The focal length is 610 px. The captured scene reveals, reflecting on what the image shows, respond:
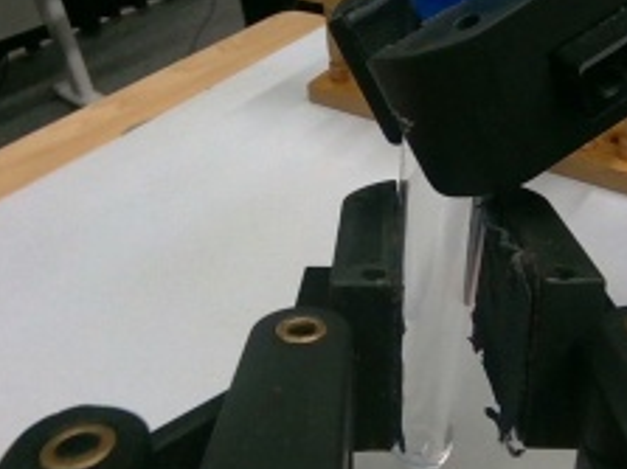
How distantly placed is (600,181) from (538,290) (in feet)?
0.994

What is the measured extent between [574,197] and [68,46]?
5.498 feet

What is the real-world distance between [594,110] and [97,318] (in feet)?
0.904

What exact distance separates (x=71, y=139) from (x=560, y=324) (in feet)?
1.536

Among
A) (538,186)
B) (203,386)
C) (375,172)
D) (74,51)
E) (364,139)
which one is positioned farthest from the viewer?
(74,51)

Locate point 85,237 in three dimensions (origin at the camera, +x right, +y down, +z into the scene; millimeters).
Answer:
(-125, 1, 355)

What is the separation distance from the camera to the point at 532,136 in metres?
0.075

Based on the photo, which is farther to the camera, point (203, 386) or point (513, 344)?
point (203, 386)

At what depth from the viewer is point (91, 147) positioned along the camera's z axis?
469mm

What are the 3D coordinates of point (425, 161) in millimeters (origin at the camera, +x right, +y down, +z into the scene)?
(15, -10, 79)

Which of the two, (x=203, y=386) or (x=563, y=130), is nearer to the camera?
(x=563, y=130)

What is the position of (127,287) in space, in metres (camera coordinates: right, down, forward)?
(-0.092, 0.027, 0.320)

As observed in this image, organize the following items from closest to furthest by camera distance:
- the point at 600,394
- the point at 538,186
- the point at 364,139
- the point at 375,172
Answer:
the point at 600,394, the point at 538,186, the point at 375,172, the point at 364,139

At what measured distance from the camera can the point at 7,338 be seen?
11.91 inches

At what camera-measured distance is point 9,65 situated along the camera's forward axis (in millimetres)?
2099

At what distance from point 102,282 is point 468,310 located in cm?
27.0

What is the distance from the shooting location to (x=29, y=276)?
0.335 metres

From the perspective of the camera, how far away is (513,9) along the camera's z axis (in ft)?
0.218

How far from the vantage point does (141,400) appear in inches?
10.51

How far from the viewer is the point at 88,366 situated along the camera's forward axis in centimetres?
28.4

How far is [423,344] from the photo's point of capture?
0.089 meters

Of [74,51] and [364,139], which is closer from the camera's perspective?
[364,139]
